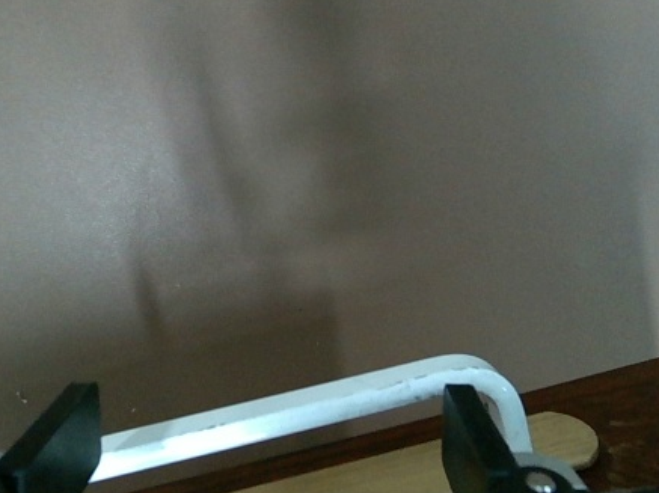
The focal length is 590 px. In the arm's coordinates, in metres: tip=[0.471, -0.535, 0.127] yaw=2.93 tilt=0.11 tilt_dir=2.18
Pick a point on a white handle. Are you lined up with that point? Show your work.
White handle: pixel (232, 427)
Where the gripper would land: (272, 399)
Offset right in the image ~ -0.011 m
Offset up in the image ~ -0.005 m
Image right, in the arm's axes = (cos(yaw), sin(yaw)) = (cos(2.93), sin(2.93)) = (-0.978, 0.210)
Image up, in the arm's axes = (-sin(yaw), cos(yaw)) = (-0.210, -0.978)
Move = offset right * image right + offset up * image up = -0.011 * (-0.978, 0.210) + (-0.005) * (-0.210, -0.978) = (0.012, 0.003) m
Goal = tip + move = (0.471, -0.535) + (0.012, 0.003) = (0.483, -0.532) m
Length of the move = sqrt(0.012**2 + 0.003**2) = 0.012 m
Lined up (within 0.02 m)? 0.012 < 0.02, so yes
